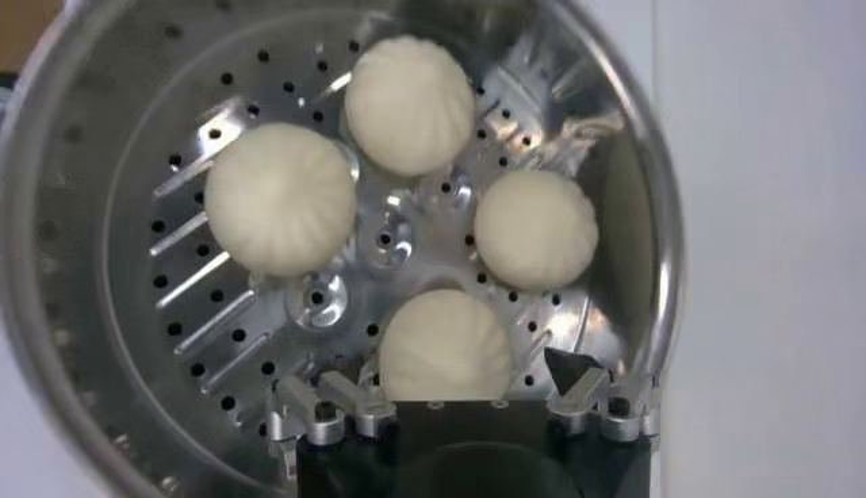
The camera is separated from the baozi by twenty centimetres.
Side to side, the width of the baozi is about seven centimetres.
Relative to the camera, the steamer sits at a depth of twenty-three centimetres.
The direct distance between the baozi at pixel [278, 199] and the steamer at pixel [148, 163] works out to eight centimetres.
